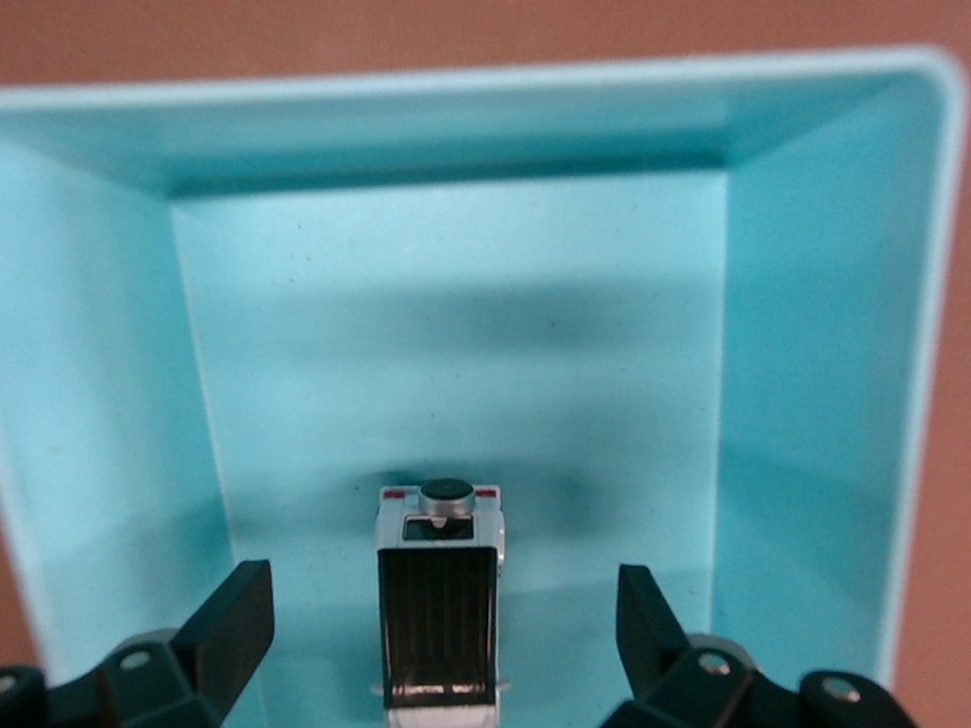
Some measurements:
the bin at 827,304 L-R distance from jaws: right by 12 centimeters
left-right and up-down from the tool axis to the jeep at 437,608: left by 1 centimeter and down by 3 centimeters
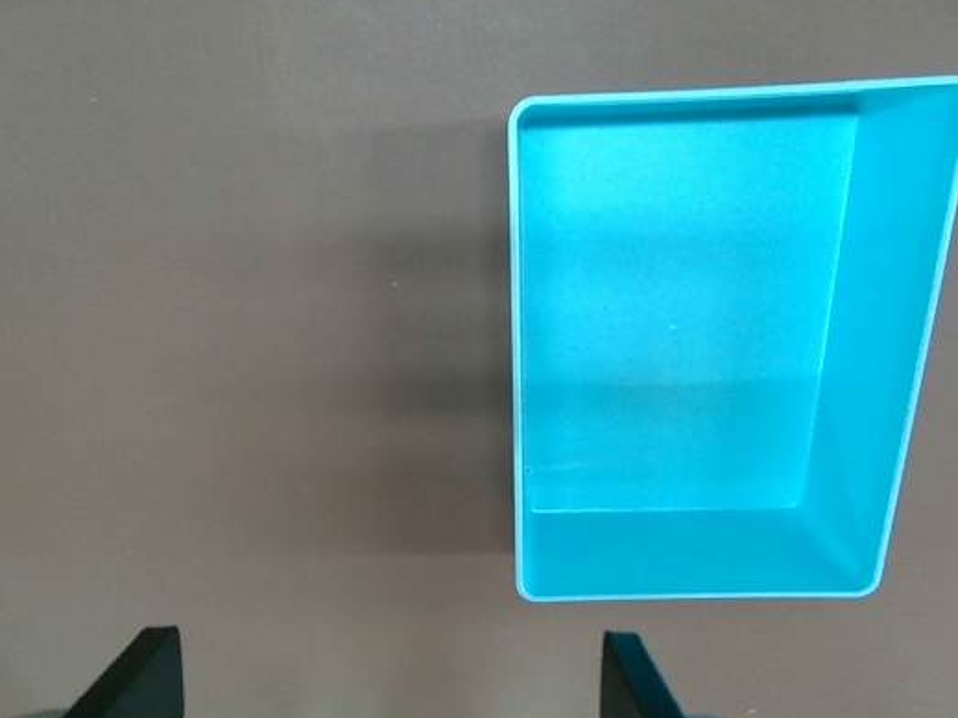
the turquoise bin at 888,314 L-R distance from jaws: right by 29 centimeters
